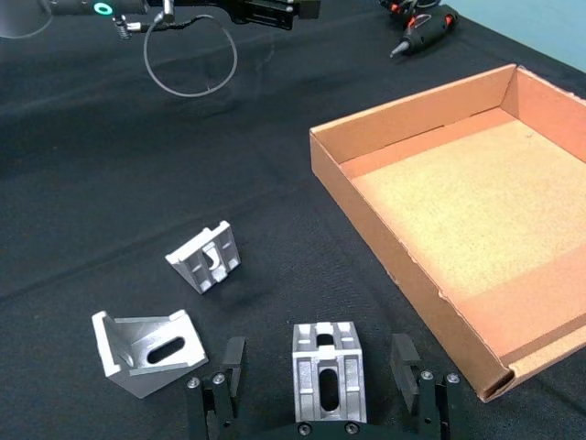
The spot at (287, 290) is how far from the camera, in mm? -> Around 227 millimeters.
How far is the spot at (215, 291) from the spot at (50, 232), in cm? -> Around 14.6 centimeters.
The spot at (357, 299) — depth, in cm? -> Around 22.0 centimeters.
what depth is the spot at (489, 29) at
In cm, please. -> Around 45.2 centimeters.
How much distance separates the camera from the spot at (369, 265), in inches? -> Around 9.2 inches.
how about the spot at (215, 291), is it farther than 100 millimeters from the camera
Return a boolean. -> True
